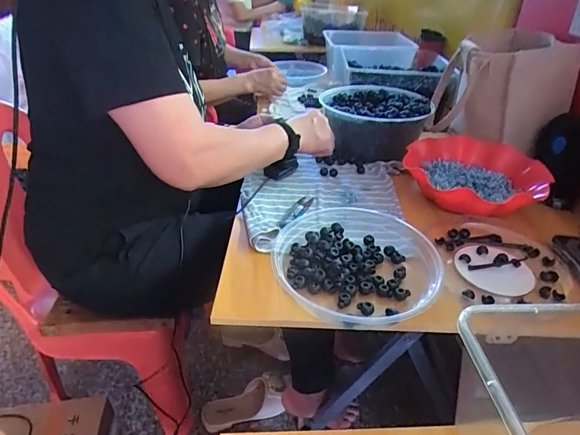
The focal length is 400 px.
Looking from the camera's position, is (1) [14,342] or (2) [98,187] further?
(1) [14,342]

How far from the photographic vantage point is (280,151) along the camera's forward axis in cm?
71.8

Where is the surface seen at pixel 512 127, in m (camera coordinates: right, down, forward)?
(0.505, -0.203, 0.901)

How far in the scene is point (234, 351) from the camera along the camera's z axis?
3.612ft

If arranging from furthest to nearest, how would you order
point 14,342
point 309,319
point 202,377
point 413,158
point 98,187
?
point 14,342, point 202,377, point 413,158, point 98,187, point 309,319

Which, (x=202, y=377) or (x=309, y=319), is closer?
(x=309, y=319)

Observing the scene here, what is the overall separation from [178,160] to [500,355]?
1.532 feet

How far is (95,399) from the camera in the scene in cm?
80.7

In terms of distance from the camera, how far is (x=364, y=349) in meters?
1.024

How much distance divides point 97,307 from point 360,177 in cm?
56.4

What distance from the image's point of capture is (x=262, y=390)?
3.081 feet

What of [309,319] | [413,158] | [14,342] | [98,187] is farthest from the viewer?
[14,342]

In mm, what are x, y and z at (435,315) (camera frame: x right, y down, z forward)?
(165, 111, 450)

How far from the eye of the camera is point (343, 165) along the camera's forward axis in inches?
33.82

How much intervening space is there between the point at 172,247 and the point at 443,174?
20.42 inches

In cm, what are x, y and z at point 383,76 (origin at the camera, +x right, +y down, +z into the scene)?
(36.3, -54.9, 154.7)

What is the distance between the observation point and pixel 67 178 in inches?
27.52

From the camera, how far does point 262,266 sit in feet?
1.792

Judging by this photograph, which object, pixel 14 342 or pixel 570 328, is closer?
pixel 570 328

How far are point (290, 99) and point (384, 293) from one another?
1345mm

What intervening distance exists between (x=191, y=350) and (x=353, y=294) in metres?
0.767

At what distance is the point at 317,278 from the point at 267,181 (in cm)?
28.0

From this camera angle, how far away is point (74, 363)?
112.5 cm
